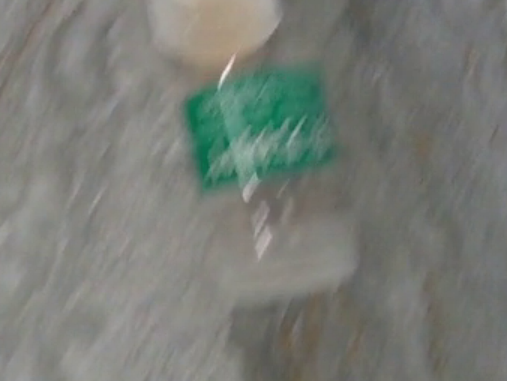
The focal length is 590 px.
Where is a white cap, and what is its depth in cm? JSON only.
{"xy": [206, 26], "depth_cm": 19.7}
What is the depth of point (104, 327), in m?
0.193
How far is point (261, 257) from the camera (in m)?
0.164
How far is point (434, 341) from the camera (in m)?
0.201
